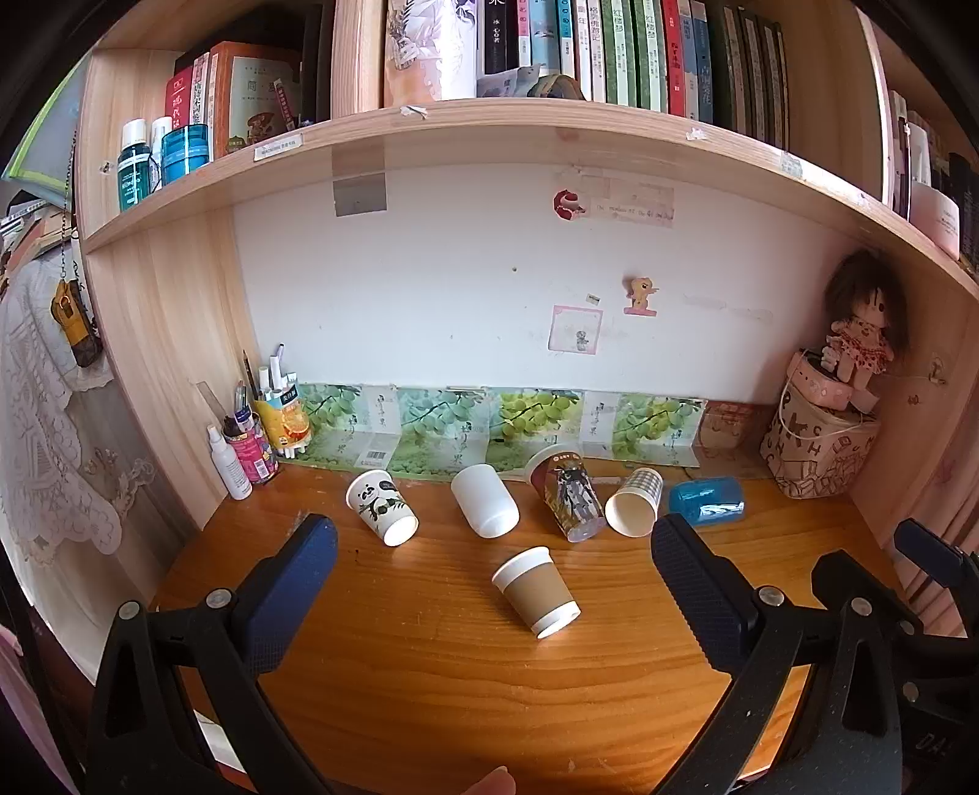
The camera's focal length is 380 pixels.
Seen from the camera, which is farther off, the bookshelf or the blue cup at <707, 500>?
the blue cup
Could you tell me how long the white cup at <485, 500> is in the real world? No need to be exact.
102 millimetres
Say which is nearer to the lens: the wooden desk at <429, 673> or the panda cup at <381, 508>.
the wooden desk
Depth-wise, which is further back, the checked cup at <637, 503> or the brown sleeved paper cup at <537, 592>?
the checked cup
